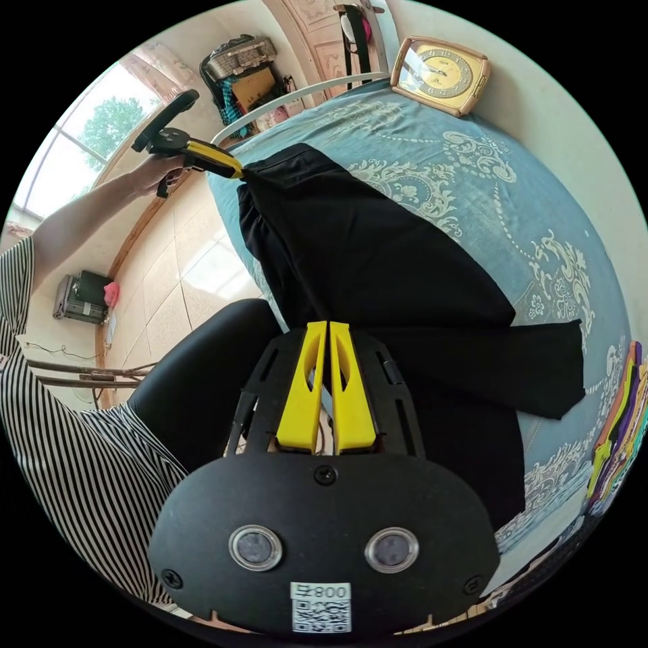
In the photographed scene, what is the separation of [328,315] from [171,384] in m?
0.25

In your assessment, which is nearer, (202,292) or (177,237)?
(202,292)

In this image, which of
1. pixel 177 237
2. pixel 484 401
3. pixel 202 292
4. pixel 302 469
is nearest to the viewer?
pixel 302 469

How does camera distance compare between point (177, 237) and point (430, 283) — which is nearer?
point (430, 283)

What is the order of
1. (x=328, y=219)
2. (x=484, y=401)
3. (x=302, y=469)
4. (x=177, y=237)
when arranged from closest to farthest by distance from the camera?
(x=302, y=469), (x=484, y=401), (x=328, y=219), (x=177, y=237)

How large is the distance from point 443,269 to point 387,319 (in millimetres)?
113

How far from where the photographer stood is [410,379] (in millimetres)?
227

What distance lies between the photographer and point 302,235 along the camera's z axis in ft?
0.92

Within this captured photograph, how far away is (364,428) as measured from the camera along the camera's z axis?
0.06m

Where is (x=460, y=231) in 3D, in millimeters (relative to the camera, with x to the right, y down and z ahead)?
(227, -167, 249)

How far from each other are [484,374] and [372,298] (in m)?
0.20

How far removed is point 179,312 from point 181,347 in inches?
45.04

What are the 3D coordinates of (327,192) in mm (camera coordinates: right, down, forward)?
(0, -244, 287)

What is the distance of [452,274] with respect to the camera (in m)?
0.23

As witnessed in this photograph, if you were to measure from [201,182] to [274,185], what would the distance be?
2039 mm

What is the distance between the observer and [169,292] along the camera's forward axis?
1141 mm

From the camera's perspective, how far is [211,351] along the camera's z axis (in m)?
0.25

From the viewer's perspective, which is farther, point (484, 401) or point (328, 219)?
point (328, 219)

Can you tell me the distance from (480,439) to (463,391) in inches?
3.35

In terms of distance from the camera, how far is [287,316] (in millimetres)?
267

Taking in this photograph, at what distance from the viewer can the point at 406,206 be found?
277 millimetres

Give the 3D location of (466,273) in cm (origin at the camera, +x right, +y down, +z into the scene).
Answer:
(20.4, -8.2, 22.7)

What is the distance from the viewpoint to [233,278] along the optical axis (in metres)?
0.99
